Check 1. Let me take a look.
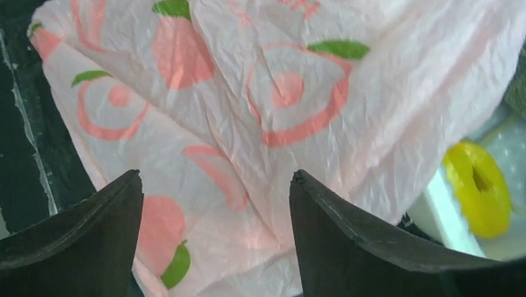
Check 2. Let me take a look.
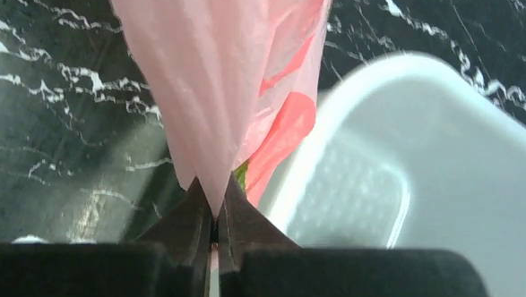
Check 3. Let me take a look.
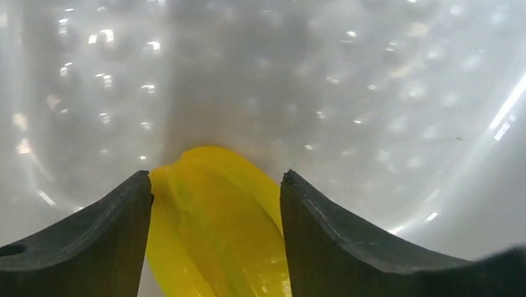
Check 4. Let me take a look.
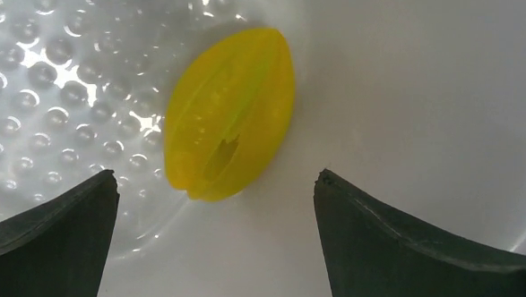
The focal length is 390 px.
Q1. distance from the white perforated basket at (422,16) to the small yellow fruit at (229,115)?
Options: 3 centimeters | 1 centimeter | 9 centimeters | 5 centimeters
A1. 9 centimeters

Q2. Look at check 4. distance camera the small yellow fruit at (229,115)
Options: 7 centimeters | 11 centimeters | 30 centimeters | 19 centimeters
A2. 19 centimeters

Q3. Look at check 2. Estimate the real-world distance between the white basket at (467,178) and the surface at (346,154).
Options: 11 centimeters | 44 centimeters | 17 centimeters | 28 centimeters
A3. 11 centimeters

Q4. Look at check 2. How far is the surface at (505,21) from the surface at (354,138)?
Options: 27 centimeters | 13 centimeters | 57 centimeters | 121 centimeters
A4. 27 centimeters

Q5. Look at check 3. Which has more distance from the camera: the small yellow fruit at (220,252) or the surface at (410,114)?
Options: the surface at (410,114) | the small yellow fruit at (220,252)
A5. the surface at (410,114)

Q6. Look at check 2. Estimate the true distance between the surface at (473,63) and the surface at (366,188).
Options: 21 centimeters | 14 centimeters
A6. 21 centimeters

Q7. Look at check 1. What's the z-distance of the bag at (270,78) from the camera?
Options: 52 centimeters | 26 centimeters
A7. 26 centimeters

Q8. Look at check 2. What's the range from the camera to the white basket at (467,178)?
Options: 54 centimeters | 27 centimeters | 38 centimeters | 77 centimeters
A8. 38 centimeters

